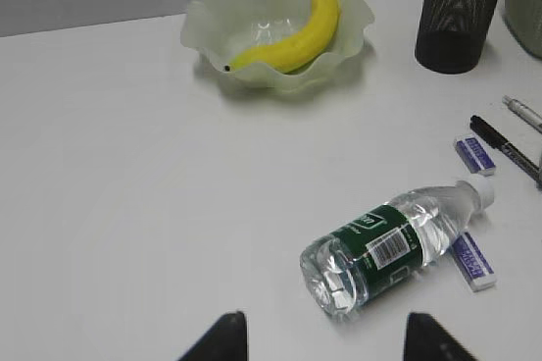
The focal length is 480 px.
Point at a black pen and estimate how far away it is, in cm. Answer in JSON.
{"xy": [480, 127], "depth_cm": 49.8}
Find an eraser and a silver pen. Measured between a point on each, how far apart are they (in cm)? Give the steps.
Eraser: at (467, 146), depth ≈ 47.6 cm
Silver pen: at (521, 110), depth ≈ 51.5 cm
Gap across the image ≈ 8.3 cm
Depth gap = 51.5 − 47.6 = 3.9 cm
Straight-line distance = √(gap across the image² + depth gap²) = √(8.3² + 3.9²) = 9.2 cm
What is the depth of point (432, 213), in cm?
37.4
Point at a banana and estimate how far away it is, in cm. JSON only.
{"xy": [288, 54], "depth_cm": 53.8}
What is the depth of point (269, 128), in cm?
50.8
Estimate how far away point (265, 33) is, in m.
0.614
